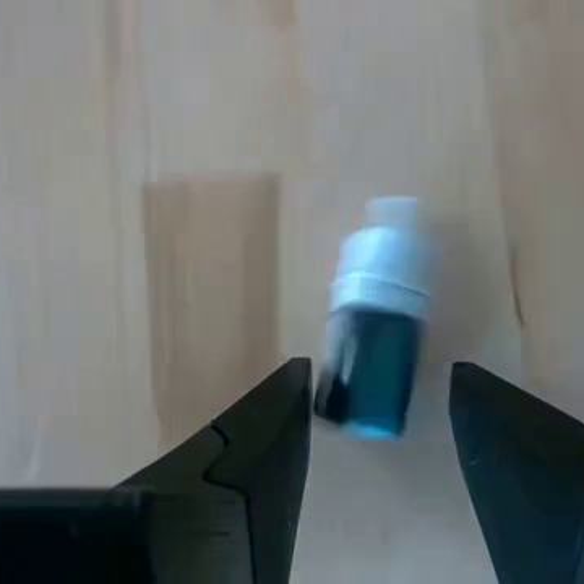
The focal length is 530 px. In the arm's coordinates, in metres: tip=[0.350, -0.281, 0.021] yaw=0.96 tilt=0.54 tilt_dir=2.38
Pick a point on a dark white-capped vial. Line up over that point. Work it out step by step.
Dark white-capped vial: at (380, 292)
Spot straight below the gripper: (390, 388)
Offset right in the image ≈ -0.003 m
Offset up in the image ≈ 0.019 m
Image right, in the arm's axes = (cos(yaw), sin(yaw)) = (cos(0.96), sin(0.96)) = (0.574, 0.819)
Image up, in the arm's axes = (-sin(yaw), cos(yaw)) = (-0.819, 0.574)
Move = offset right × image right + offset up × image up = -0.003 × (0.574, 0.819) + 0.019 × (-0.819, 0.574) = (-0.017, 0.008) m
New position = tip + move = (0.350, -0.281) + (-0.017, 0.008) = (0.333, -0.273) m
Length of the move = √((-0.017)² + 0.008²) = 0.019 m
Lined up before moving (within 0.02 m)? 0.019 < 0.02, so yes
